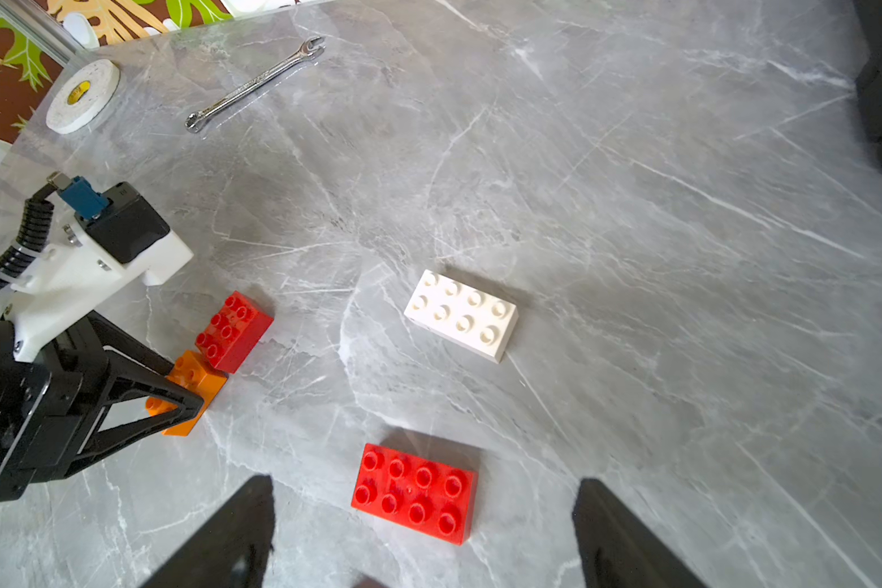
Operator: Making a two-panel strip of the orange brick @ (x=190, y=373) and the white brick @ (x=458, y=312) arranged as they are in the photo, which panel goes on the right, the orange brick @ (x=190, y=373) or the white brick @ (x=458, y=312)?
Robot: The white brick.
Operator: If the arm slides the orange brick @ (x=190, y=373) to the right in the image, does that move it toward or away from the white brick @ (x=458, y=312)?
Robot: Toward.
